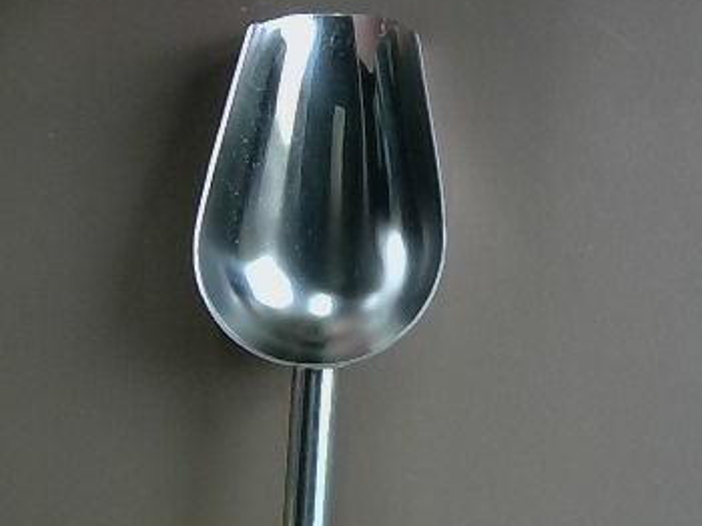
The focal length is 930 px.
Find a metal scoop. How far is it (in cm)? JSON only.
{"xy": [319, 235], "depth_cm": 37.9}
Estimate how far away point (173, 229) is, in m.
0.400
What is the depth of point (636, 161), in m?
0.387
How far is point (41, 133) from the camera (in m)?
0.401
